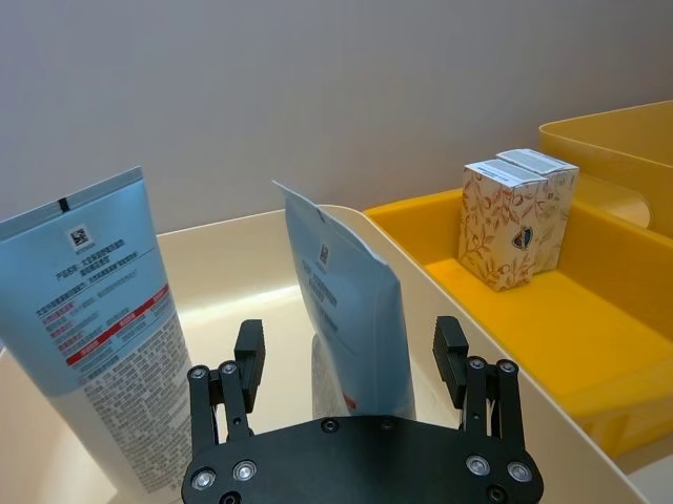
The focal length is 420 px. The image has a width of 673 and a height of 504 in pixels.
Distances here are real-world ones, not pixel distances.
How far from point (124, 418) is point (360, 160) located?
279mm

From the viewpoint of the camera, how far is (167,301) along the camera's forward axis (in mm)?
189

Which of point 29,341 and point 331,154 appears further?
point 331,154

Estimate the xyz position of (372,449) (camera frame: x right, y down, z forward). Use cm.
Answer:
(1.0, 5.4, 11.3)

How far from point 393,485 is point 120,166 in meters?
0.309

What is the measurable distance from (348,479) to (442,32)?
0.353 meters

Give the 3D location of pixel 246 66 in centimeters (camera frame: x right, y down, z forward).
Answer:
(-6.8, -14.3, 31.4)

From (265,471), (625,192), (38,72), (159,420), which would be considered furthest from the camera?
(625,192)

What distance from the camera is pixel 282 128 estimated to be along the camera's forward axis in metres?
0.343

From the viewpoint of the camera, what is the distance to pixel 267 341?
0.336 metres

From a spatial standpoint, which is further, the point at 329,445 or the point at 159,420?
the point at 159,420

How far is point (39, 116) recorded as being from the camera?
289mm

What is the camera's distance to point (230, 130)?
1.088ft

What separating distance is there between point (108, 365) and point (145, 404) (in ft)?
0.087

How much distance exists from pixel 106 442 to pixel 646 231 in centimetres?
35.6

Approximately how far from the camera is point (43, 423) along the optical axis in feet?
0.811

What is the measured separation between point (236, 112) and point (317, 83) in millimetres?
70

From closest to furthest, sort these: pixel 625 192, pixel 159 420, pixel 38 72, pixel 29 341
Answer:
pixel 29 341 < pixel 159 420 < pixel 38 72 < pixel 625 192

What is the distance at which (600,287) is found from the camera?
339mm

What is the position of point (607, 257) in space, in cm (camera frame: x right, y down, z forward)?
(21.7, 0.3, 32.7)

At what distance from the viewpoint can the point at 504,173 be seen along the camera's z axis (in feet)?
1.097

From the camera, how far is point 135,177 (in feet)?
0.573

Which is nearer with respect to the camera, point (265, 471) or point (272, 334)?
point (265, 471)
